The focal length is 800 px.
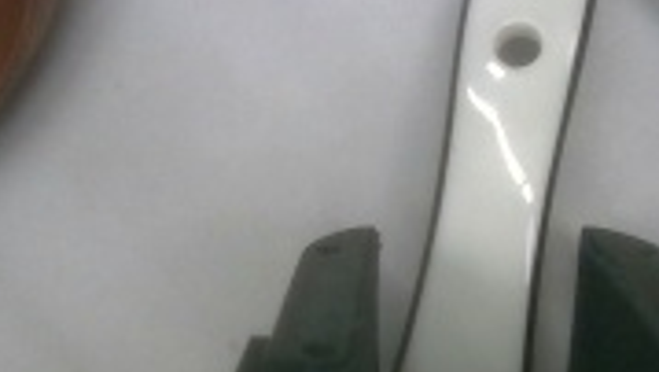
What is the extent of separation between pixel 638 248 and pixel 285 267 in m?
0.05

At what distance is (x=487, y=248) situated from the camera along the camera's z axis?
99 mm

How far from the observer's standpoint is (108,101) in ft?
0.42

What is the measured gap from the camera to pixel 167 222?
0.403 feet

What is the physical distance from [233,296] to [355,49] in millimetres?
41

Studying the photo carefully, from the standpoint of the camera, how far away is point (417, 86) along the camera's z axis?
4.60 inches

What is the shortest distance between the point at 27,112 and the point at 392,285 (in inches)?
2.50

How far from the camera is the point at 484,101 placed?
0.335ft

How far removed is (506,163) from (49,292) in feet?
0.24

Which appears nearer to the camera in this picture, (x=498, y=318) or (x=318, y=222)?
(x=498, y=318)

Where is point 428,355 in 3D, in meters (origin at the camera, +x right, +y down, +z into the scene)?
(0.013, 0.021, 0.099)

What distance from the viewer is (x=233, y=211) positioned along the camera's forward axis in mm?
121

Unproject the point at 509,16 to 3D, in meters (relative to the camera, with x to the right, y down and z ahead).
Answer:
(0.024, -0.022, 0.105)

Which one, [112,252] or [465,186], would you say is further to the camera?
[112,252]

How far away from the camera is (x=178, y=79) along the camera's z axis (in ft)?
0.41

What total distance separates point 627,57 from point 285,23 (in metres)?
0.05

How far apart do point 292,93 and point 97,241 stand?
0.04m

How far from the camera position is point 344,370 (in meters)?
0.07

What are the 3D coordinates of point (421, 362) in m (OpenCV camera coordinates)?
(0.012, 0.022, 0.099)

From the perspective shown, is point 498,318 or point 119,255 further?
point 119,255

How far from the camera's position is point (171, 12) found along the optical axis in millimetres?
127
